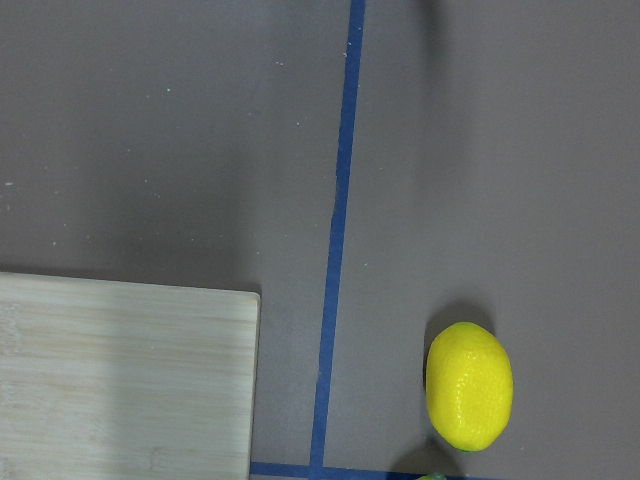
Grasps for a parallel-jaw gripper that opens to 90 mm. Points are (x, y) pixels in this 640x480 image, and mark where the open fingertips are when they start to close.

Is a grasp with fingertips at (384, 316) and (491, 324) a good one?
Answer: No

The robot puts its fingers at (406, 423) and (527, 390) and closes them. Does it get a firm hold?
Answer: Yes

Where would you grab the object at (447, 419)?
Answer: [[411, 379], [519, 381]]

